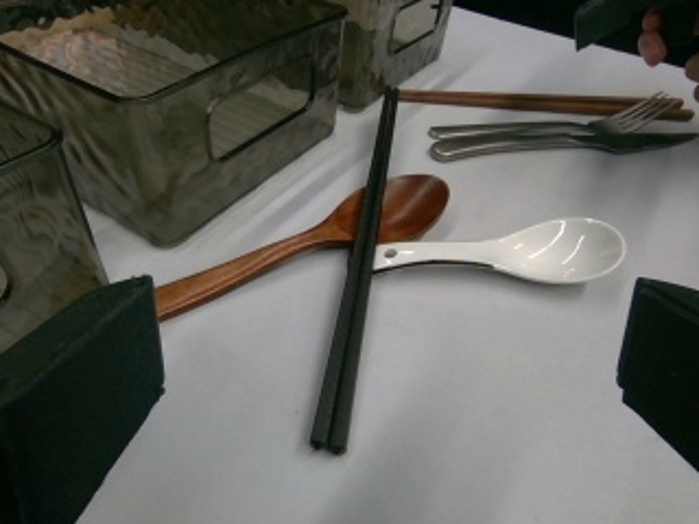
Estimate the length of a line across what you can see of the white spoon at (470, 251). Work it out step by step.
Actual size: about 11.8 cm
Edge pixels: (376, 251), (623, 251)
Size in pixels = 623 - 376 = 247 px
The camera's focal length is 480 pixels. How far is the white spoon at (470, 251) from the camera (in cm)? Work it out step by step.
Depth = focal length * actual size / size in pixels = 480 * 11.8 / 247 = 22.9 cm
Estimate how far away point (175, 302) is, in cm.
19.9
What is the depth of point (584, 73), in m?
0.431
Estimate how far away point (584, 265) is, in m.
0.228
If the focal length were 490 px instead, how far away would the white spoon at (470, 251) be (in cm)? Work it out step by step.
Depth = focal length * actual size / size in pixels = 490 * 11.8 / 247 = 23.4 cm
